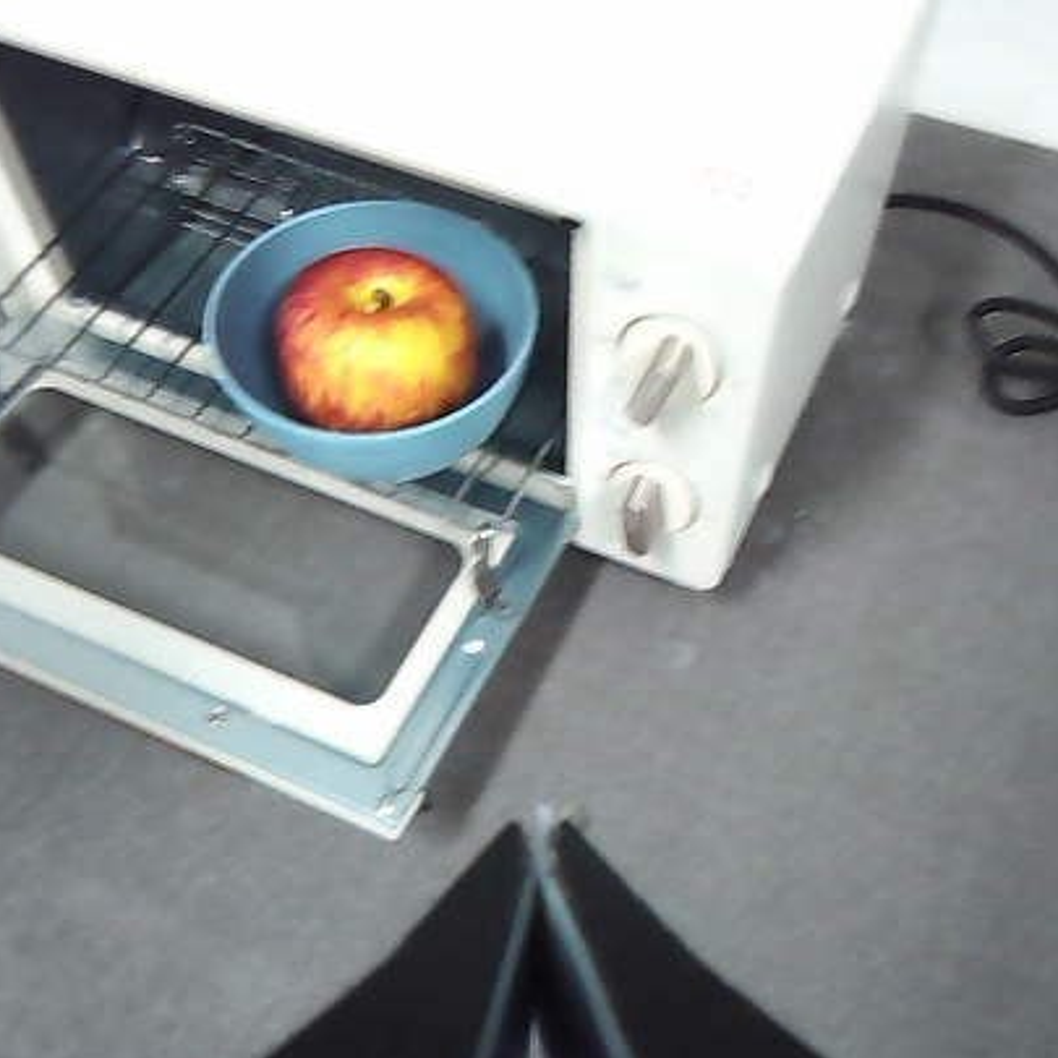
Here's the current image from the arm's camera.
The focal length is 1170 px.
I'm curious how wide the apple is. (in centimetres) Round it.
Answer: Close to 7 cm.
Which one's nearer, the apple or the oven?
Answer: The apple is the nearer one.
Estimate the camera's range to the bowl. (in centimetres) Round it.
Answer: About 44 cm.
